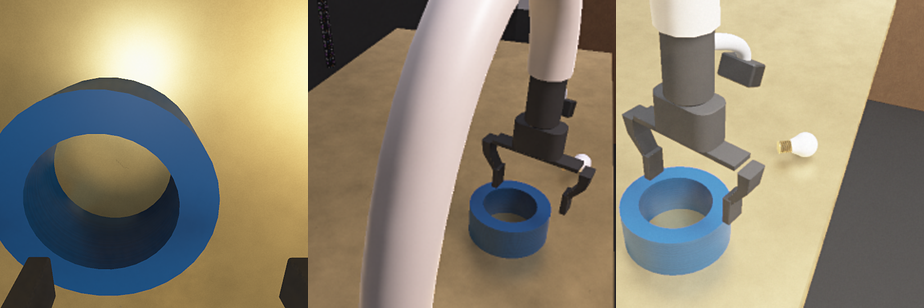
Seen from the camera, point 164,280 lies at a depth of 6 in.
A straight line from point 14,128 to point 148,131 would be 2 in long.
Point 145,179 appears at a camera distance of 7 in.
The distance between the lens and point 149,63 is 6 in.
The distance between the lens and point 14,128 is 5 in.
The camera sees point 110,302 at a depth of 9 in.
